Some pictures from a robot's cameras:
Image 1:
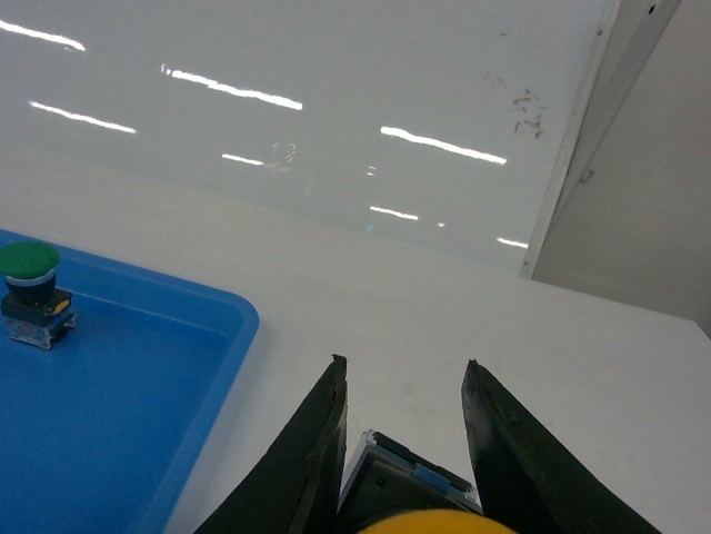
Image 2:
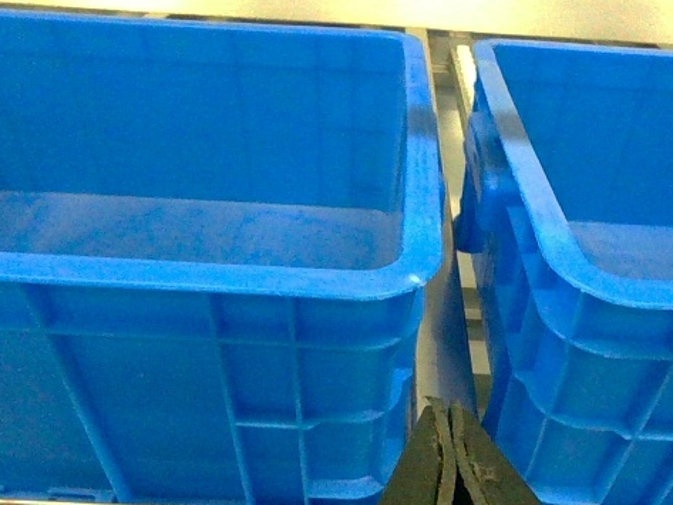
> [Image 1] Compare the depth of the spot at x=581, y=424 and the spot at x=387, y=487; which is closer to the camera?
The spot at x=387, y=487
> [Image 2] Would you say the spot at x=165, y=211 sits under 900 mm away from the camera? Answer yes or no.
Yes
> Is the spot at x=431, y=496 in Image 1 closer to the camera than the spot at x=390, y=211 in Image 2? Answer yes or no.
Yes
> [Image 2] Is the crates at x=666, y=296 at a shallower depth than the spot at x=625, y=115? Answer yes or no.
Yes
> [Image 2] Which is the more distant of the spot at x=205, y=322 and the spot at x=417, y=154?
The spot at x=417, y=154
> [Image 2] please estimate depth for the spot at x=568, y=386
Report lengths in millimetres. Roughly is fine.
225 mm
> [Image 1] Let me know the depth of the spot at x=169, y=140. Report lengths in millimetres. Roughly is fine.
584 mm
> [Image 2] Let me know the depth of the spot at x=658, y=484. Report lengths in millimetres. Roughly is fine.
250 mm
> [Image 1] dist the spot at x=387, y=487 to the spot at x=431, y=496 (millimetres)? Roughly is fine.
10 mm
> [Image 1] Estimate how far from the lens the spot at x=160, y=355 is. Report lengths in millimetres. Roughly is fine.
361 mm
